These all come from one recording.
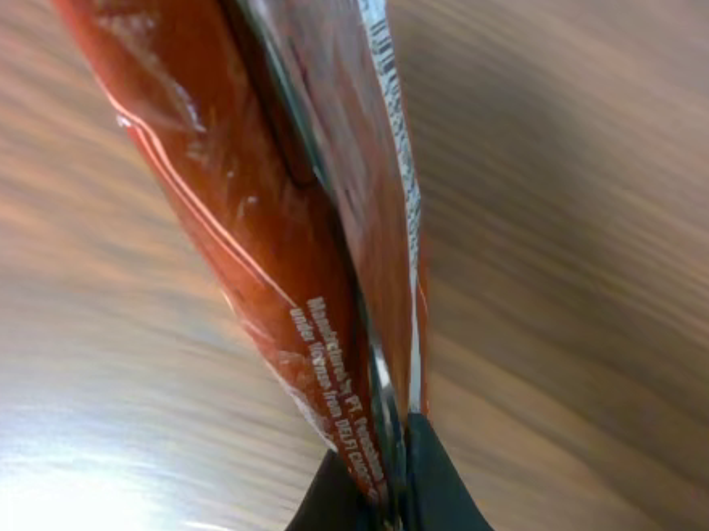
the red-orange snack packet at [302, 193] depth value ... 6 centimeters
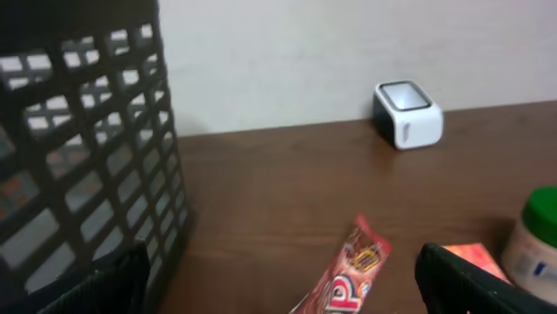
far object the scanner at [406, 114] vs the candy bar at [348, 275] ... the scanner
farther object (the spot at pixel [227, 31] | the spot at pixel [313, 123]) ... the spot at pixel [313, 123]
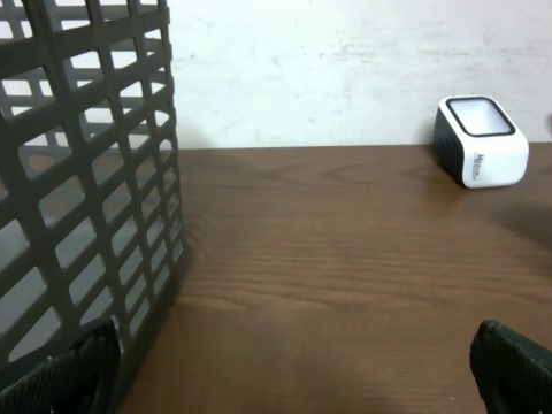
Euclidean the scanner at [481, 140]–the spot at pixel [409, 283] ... 23 centimeters
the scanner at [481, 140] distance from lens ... 45 centimeters
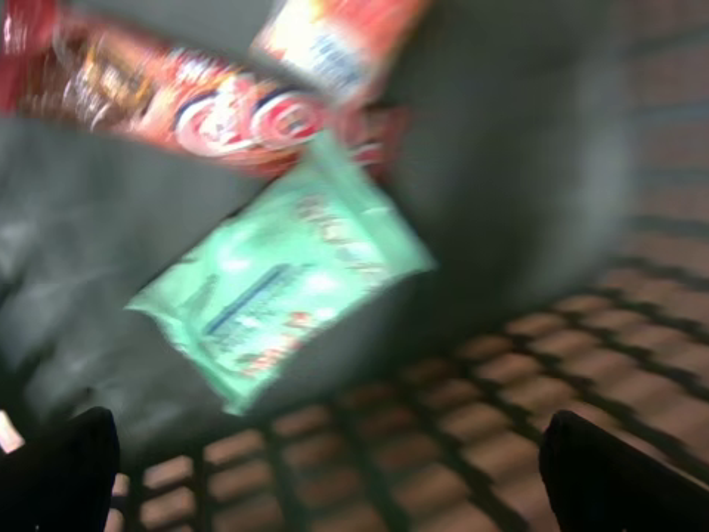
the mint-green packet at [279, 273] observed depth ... 22 centimeters
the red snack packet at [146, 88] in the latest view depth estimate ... 20 centimeters
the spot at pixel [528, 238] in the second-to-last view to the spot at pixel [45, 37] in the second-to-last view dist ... 44 centimeters
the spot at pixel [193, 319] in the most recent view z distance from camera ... 22 centimeters
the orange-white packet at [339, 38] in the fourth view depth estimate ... 22 centimeters
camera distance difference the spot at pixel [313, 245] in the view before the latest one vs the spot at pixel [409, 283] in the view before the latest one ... 5 centimeters
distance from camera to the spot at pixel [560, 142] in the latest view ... 29 centimeters
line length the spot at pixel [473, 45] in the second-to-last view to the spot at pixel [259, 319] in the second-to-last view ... 48 centimeters
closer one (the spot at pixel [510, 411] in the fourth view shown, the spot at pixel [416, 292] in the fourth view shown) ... the spot at pixel [510, 411] in the fourth view shown
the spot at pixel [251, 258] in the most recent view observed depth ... 22 centimeters
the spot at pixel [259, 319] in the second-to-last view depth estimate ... 31 centimeters
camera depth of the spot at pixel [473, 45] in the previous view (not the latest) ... 51 centimeters
